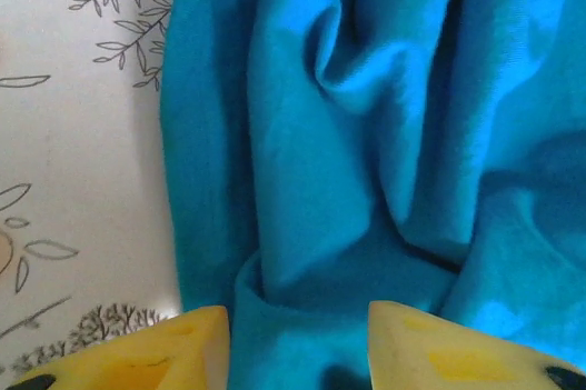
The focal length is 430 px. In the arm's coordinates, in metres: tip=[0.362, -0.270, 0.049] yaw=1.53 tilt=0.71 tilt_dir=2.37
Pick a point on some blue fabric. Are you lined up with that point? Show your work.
Blue fabric: at (401, 97)
Going straight down, the gripper lands at: (267, 309)
Gap right in the picture ≈ 0.038 m
Gap up in the picture ≈ 0.055 m
Picture right, in the arm's axes = (cos(yaw), sin(yaw)) = (cos(1.53), sin(1.53)) = (0.041, 0.999)
Picture up, in the arm's axes = (-sin(yaw), cos(yaw)) = (-0.999, 0.041)
Move = gap right × picture right + gap up × picture up = 0.038 × (0.041, 0.999) + 0.055 × (-0.999, 0.041) = (-0.053, 0.040) m
Goal = tip + move = (0.362, -0.270) + (-0.053, 0.040) = (0.309, -0.230) m
Length of the move = √((-0.053)² + 0.040²) = 0.066 m
Lined up (within 0.02 m)? 0.066 ≥ 0.02, so no
